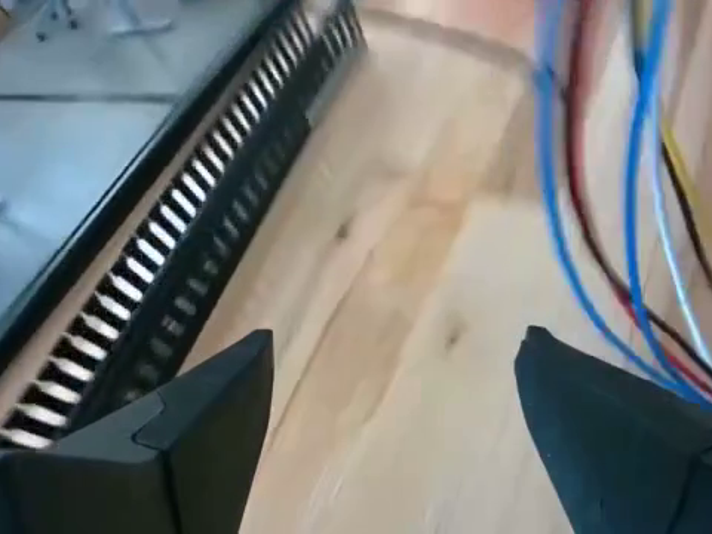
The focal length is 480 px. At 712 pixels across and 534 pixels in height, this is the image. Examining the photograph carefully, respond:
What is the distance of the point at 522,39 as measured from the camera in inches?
13.83

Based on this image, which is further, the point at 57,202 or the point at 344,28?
the point at 57,202

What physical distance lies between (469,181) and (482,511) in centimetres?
18.1

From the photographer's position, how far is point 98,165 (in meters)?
2.467

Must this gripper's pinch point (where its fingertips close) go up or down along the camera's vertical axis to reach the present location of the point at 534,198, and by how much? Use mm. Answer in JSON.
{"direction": "up", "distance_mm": 58}

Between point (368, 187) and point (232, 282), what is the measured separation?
0.110 m

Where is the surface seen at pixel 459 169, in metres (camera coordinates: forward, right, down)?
(0.300, 0.064, -0.060)

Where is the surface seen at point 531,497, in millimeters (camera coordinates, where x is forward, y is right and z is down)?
(188, 69, 90)

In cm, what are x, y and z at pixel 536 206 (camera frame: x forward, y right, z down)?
(26.5, 9.9, -3.3)

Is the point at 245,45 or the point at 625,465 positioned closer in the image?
the point at 625,465

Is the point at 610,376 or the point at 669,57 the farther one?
the point at 669,57

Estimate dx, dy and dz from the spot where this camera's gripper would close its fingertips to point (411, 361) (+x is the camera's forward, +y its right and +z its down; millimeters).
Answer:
(129, 19, 27)

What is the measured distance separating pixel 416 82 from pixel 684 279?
0.769 ft

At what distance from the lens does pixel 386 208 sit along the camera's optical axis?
30.4 cm

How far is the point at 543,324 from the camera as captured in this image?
22.6 cm

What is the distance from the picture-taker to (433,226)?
0.925 ft

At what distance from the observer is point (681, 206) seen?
9.23 inches

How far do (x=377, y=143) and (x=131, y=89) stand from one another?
303.2 cm

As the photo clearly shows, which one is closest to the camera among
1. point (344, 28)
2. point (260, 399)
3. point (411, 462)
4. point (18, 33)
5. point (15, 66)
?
point (260, 399)

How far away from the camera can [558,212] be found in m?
0.257

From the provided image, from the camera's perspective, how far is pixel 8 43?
422.9 centimetres

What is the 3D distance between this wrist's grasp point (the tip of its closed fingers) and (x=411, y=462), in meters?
0.122

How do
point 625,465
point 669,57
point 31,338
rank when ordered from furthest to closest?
point 31,338 → point 669,57 → point 625,465

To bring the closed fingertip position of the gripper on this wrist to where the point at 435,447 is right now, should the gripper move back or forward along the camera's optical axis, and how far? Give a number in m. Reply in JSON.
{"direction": "forward", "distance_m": 0.102}

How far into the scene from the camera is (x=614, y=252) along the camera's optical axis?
0.233 metres

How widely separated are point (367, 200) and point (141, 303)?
0.149 m

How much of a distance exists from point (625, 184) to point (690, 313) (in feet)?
0.258
